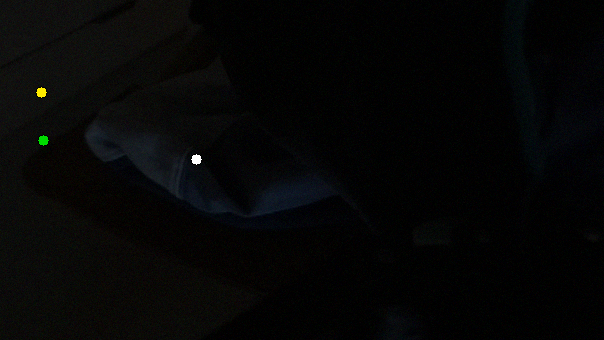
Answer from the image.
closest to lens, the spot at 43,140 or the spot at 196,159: The spot at 196,159
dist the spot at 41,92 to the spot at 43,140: 11.7 centimeters
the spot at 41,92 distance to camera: 137.2 centimeters
